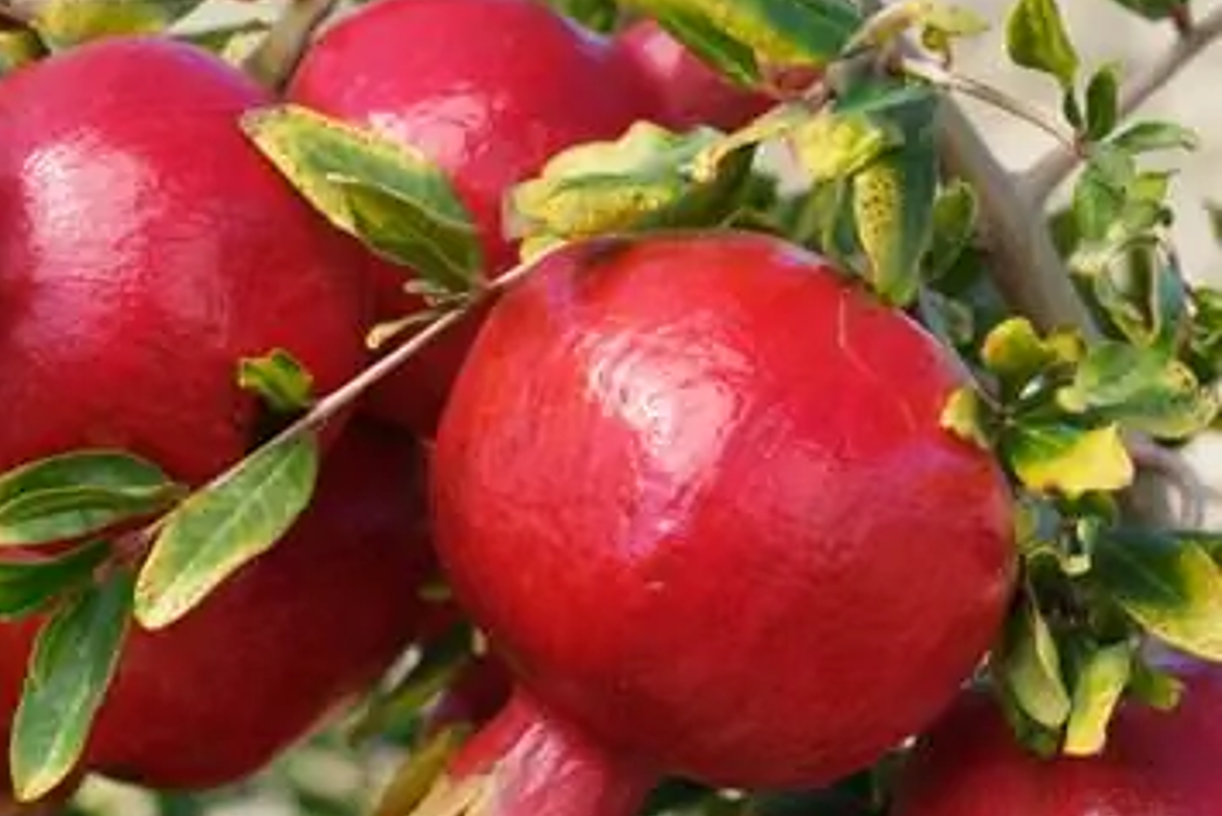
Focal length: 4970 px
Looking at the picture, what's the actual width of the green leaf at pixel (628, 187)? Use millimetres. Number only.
15

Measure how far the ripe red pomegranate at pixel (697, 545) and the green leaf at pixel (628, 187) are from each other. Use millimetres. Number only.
59

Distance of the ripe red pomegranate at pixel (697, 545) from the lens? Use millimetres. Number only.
766

